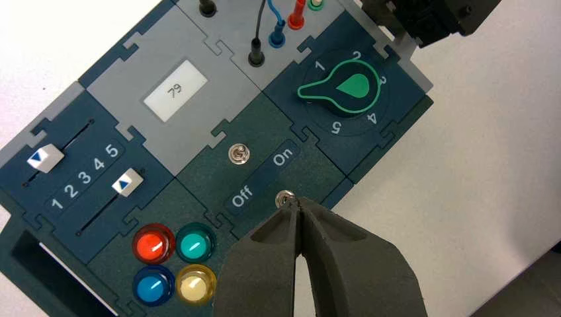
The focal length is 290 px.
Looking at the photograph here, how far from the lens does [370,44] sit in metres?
0.242

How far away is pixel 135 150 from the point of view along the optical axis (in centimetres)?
23.1

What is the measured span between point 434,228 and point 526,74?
21.7 centimetres

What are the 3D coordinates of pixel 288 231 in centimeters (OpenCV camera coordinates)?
(0.3, 2.5, 9.9)

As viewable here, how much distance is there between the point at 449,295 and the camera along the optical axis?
34.0 cm

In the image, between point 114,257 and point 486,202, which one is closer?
point 114,257

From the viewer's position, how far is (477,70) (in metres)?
0.340

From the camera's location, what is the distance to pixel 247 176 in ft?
0.777

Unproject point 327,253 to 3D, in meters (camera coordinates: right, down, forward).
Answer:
(0.014, 0.029, 0.088)

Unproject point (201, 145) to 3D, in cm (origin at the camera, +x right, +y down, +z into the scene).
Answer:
(-6.4, -1.2, 23.5)

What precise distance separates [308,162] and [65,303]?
0.228 m

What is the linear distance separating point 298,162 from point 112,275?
6.96 inches

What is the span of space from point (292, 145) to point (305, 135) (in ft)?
0.047

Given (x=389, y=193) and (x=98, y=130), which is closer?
(x=98, y=130)

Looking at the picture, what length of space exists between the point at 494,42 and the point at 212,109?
13.59 inches

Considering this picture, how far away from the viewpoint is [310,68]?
0.240 m

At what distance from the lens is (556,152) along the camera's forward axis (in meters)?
0.347

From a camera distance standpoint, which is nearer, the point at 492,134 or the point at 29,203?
the point at 29,203

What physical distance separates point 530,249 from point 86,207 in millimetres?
480

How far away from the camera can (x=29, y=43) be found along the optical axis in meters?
0.307

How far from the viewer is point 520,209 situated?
0.345m
